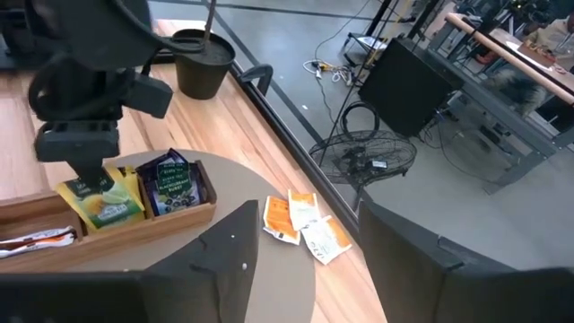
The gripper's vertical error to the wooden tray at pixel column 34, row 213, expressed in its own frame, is 12.2 centimeters down.
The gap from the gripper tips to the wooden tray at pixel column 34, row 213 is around 39.1 centimeters.
